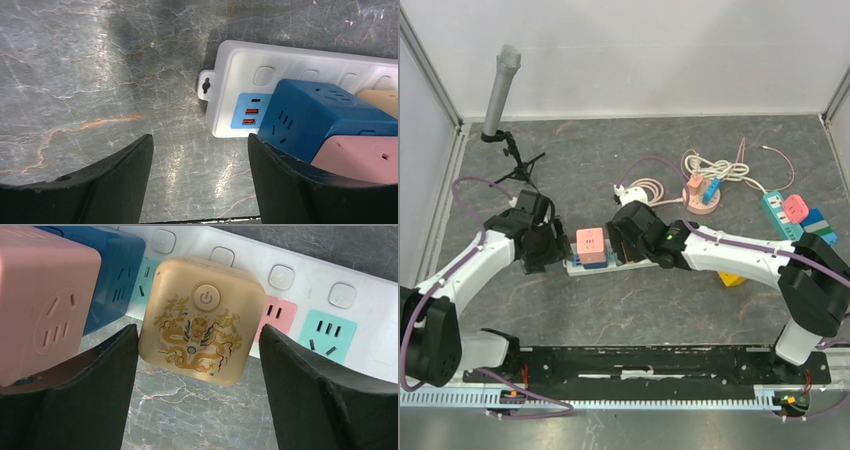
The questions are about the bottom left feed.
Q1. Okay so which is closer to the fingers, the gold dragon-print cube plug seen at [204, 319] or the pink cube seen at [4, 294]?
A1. gold dragon-print cube plug

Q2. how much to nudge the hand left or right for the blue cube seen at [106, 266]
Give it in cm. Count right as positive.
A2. -4.8

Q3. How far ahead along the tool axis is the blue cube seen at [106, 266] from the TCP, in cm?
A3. 2.0

